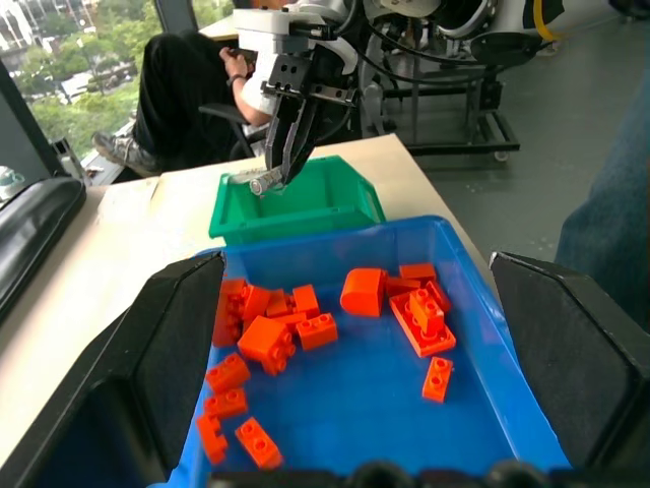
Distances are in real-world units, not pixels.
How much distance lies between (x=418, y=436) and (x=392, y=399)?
0.101ft

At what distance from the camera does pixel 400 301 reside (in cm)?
33.8

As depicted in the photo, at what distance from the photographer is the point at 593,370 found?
2.51 inches

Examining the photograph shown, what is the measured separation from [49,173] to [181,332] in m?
1.256

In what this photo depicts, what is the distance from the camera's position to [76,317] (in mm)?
395

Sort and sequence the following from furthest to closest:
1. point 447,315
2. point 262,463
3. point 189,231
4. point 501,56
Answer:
1. point 189,231
2. point 501,56
3. point 447,315
4. point 262,463

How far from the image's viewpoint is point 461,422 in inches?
10.39

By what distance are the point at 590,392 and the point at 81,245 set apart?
1.825ft

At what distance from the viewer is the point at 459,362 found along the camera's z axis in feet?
0.974

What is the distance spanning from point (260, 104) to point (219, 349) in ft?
0.655

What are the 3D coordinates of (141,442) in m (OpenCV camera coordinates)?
(-0.029, 0.031, 0.064)

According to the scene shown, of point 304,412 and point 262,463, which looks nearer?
point 262,463

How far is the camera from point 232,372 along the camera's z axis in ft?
0.974

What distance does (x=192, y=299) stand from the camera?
0.078 m

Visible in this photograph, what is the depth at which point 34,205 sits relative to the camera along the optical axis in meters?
0.525

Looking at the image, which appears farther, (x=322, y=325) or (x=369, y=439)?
(x=322, y=325)

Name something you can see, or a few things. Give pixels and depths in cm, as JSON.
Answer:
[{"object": "held battery", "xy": [262, 182], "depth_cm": 30.0}]

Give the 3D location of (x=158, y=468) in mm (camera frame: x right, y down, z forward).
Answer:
(-28, 37, 68)
